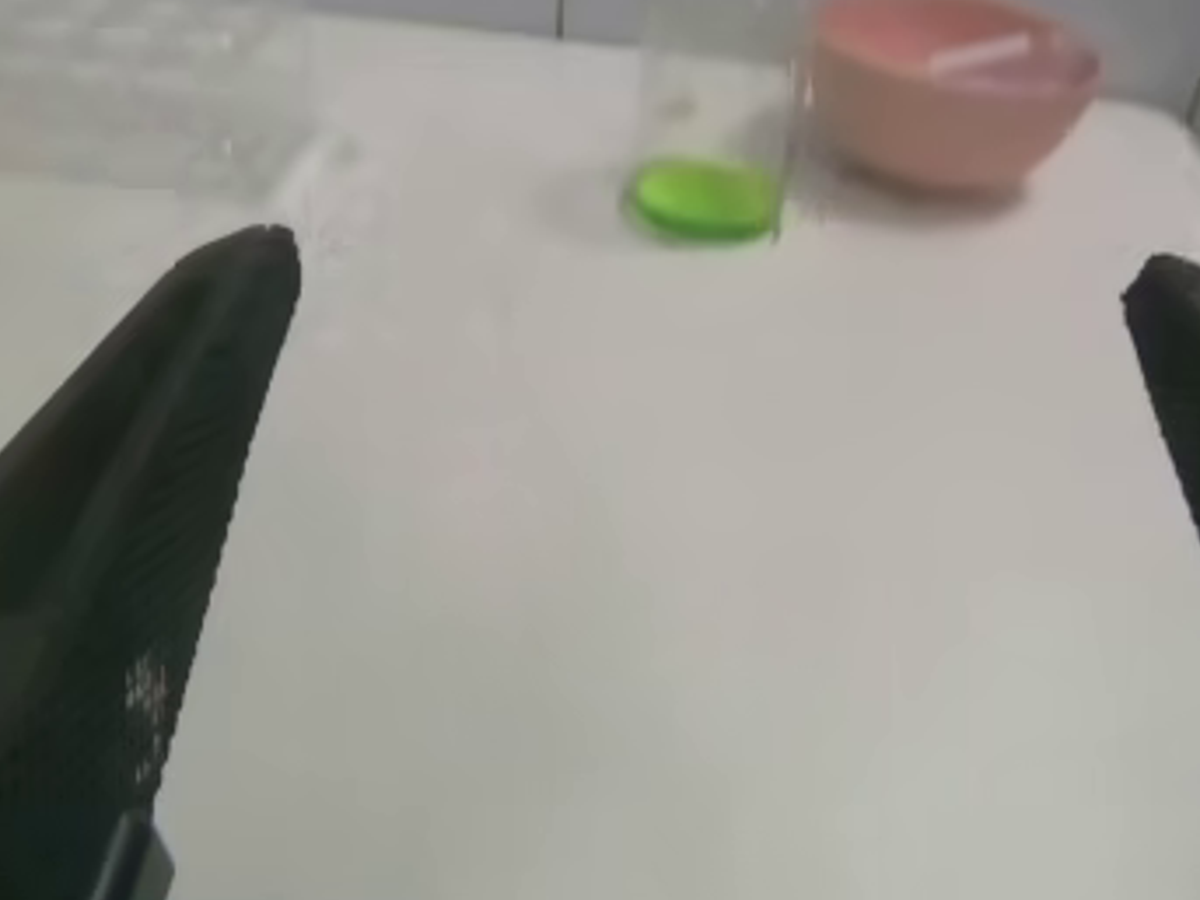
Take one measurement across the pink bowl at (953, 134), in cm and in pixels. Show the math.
Actual size ≈ 12.6 cm
Opposite edges: (815, 80), (1090, 100)
Size in the image = √((1090 − 815)² + (100 − 80)²) = 276 px
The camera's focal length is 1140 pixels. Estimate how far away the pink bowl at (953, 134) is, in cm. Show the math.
Depth = focal length × actual size / size in the image = 1140 × 12.6 / 276 = 52.0 cm
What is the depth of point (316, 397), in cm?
40.3
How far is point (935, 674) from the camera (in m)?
0.321
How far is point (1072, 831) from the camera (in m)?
0.283
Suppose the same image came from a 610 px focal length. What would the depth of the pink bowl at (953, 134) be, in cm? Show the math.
Depth = focal length × actual size / size in the image = 610 × 12.6 / 276 = 27.8 cm
